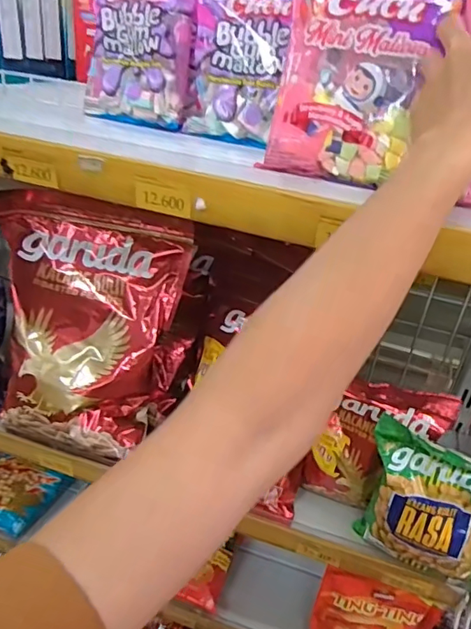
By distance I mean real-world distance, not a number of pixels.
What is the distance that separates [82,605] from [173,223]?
45.8 cm

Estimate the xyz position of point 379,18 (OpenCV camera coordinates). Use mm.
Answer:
(124, -249, 457)

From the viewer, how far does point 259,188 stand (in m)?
0.42

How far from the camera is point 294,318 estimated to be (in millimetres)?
259

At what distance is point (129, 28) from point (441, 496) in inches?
25.18

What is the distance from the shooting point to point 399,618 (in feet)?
1.90

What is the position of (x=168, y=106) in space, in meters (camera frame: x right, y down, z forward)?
(-0.083, -0.255, 0.664)

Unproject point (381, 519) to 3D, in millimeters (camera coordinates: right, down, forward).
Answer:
(152, 213, 492)

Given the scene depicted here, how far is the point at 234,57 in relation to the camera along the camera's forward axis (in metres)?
0.61

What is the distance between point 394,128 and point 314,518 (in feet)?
1.38

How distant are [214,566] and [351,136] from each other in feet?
1.96

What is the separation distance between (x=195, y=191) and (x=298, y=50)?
176mm

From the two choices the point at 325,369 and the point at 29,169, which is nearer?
the point at 325,369

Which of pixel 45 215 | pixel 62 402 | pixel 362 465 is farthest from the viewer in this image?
pixel 45 215

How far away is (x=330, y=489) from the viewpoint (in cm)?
56.4

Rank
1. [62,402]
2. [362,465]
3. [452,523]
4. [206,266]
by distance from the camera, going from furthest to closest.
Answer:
[206,266]
[62,402]
[362,465]
[452,523]

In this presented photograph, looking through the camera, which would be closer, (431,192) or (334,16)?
(431,192)

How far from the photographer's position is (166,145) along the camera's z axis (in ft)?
2.20

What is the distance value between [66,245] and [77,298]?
2.69 inches

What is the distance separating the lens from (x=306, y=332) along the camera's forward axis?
0.26 meters

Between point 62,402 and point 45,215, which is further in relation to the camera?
point 45,215

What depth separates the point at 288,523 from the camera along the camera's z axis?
0.56 metres

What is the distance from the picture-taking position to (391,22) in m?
0.45
